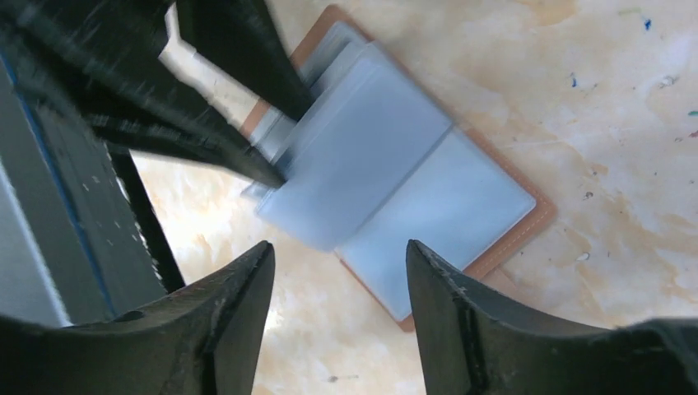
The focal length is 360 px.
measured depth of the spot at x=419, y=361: 21 cm
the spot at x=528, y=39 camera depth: 17 cm
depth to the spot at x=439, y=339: 11 cm
